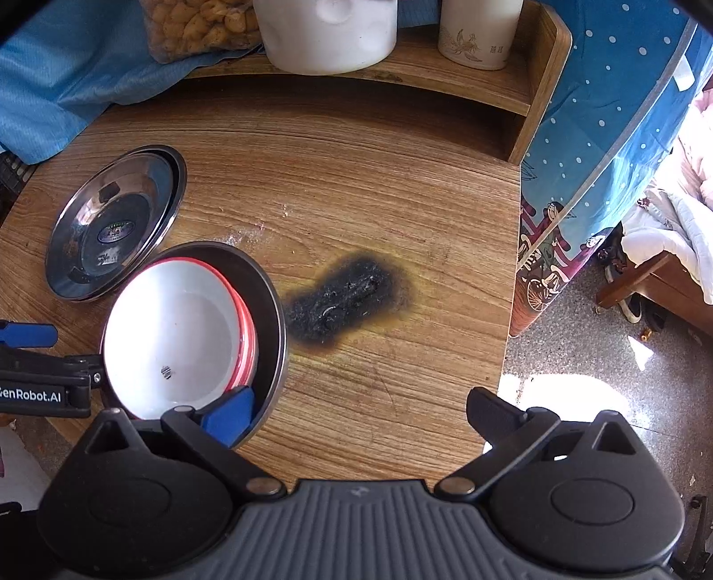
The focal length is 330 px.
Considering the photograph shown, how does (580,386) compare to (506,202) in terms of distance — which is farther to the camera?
(580,386)

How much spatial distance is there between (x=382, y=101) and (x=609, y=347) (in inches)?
44.55

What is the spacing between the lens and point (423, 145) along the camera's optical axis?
26.6cm

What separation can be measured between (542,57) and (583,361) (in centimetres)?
103.8

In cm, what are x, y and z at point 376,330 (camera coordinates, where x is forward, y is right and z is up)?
(20.6, 1.1, -1.4)

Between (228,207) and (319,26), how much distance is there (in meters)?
0.16

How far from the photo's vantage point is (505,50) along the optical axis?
19.1 centimetres

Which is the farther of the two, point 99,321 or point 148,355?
point 99,321

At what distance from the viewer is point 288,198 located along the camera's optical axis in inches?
9.72

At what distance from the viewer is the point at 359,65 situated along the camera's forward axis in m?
0.20

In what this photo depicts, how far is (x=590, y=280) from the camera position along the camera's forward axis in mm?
1024

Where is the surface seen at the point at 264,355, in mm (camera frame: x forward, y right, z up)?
(155, -46, -23)

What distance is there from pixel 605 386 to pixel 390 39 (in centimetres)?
117.2

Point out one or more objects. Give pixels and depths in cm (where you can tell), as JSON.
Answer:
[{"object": "canister", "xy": [477, 31]}, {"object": "white jug", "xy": [329, 35], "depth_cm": 16.9}]

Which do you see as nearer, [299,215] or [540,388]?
[299,215]

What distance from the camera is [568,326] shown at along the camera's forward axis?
96.3 centimetres

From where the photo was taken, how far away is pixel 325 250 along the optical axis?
0.748ft

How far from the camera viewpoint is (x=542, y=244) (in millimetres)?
459
